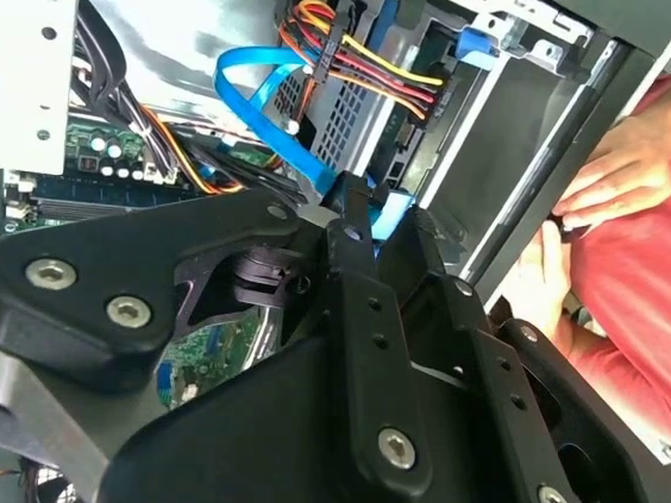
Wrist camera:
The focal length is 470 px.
1. how far away is pixel 67,456 from the camera in this shot
Answer in a sentence.
Pixel 67,456 lies at roughly 6.4 cm from the camera.
2. How far from pixel 67,456 is pixel 344,5? Answer in a sentence.
The vector from pixel 344,5 to pixel 67,456 has a length of 23.6 cm.
3. Give me the difference in range between pixel 344,5 and pixel 451,497, the first being farther. Answer in a sentence.
The depth of pixel 344,5 minus the depth of pixel 451,497 comes out to 17.1 cm.
4. Report the depth value at pixel 63,143. Answer in a sentence.
Pixel 63,143 sits 14.5 cm from the camera.
5. Camera distance of pixel 618,489? Answer in a sentence.
The camera is separated from pixel 618,489 by 8.3 cm.
6. What distance is pixel 263,445 from the camera at? Answer in a sentence.
Pixel 263,445 is at a depth of 6.3 cm.
